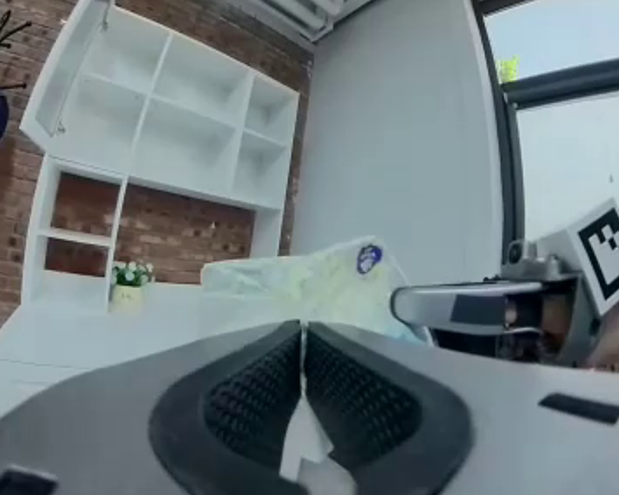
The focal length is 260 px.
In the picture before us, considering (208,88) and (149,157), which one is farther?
(208,88)

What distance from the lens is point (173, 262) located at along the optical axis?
1.237m

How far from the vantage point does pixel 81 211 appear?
0.924 m

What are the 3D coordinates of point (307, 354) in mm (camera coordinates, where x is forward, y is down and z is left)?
(114, 47, 1)

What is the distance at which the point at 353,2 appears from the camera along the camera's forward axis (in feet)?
4.209

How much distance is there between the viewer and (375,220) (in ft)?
4.163

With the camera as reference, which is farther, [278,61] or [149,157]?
[278,61]

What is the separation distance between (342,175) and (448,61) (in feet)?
2.665

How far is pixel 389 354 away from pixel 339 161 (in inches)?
58.32

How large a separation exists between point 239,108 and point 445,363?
1.261 metres

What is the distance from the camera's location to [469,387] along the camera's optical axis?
0.202 ft

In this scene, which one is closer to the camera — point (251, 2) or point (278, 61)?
point (251, 2)

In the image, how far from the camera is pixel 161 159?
3.521 feet

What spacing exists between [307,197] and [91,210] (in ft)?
3.881

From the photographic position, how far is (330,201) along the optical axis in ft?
4.901

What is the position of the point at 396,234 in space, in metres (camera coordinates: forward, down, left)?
(1.181, -0.052, -0.398)

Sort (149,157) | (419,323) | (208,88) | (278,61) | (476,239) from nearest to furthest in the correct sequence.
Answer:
1. (419,323)
2. (476,239)
3. (149,157)
4. (208,88)
5. (278,61)

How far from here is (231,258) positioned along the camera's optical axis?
1.447m

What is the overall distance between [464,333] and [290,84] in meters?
1.861

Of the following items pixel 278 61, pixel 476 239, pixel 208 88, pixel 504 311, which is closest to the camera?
pixel 504 311

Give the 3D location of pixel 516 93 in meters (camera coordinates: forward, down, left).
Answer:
(0.923, -0.676, -1.002)

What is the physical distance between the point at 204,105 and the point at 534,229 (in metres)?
1.676

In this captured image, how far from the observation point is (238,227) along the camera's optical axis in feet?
4.768
